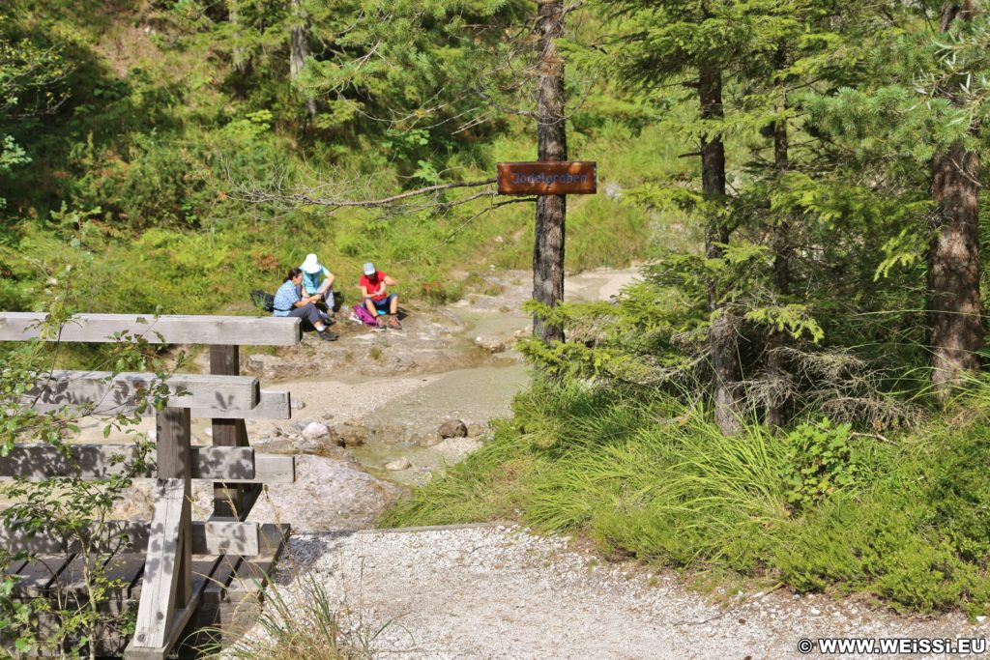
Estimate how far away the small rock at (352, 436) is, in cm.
1025.0
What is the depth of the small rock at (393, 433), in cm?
1035.2
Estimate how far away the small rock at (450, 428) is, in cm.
1021.9
